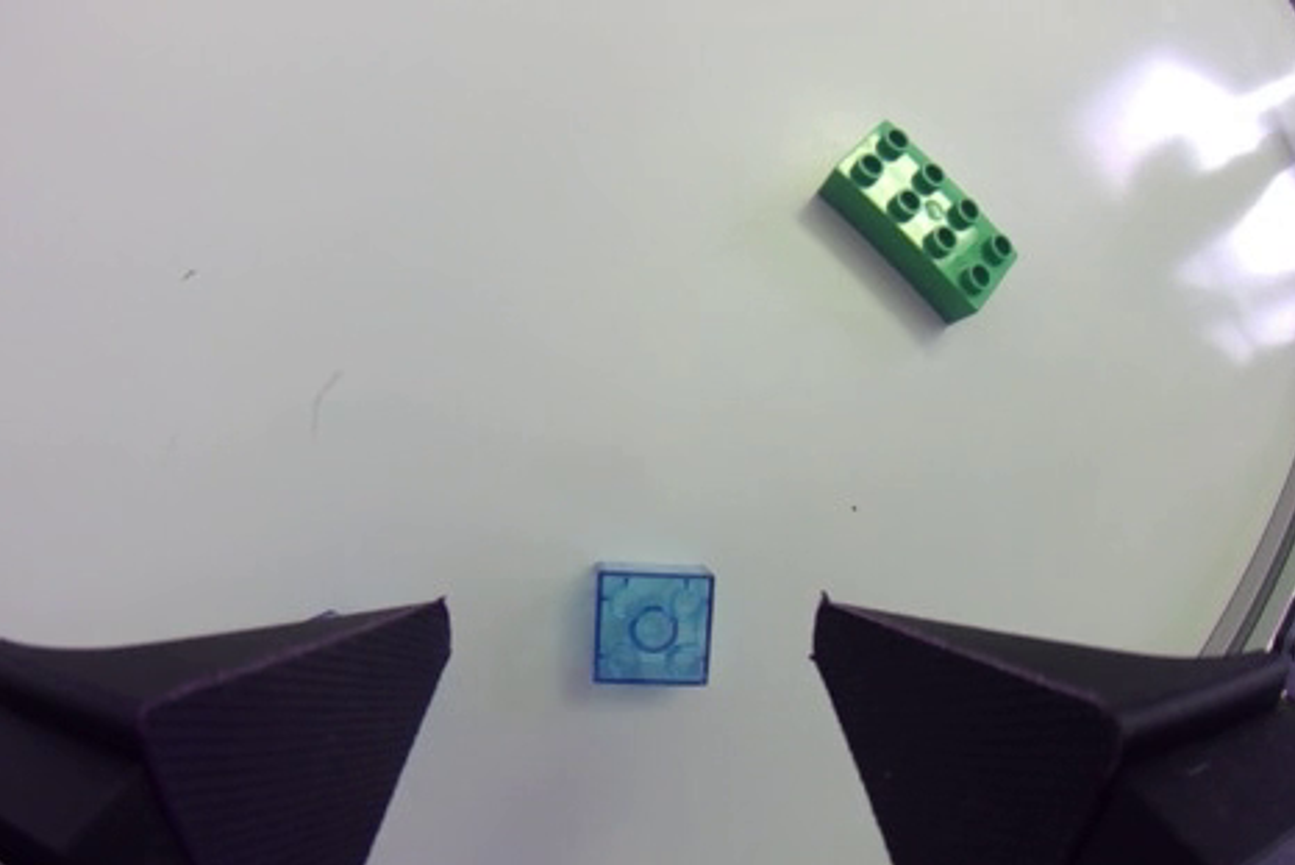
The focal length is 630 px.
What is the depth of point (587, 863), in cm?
17.6
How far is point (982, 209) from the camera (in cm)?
19.2
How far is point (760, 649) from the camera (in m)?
0.18
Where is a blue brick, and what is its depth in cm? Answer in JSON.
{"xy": [654, 624], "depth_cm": 16.2}
